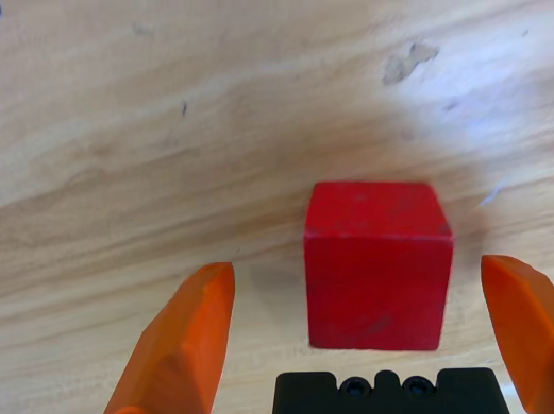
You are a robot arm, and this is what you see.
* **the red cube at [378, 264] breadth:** 4 cm
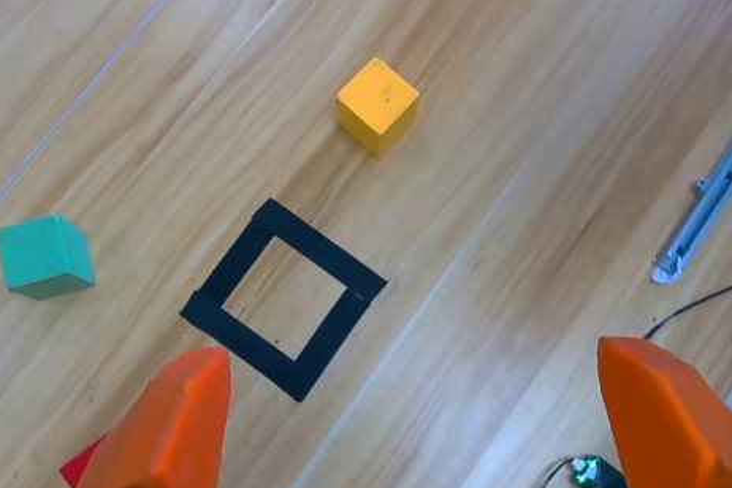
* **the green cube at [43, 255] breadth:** 5 cm
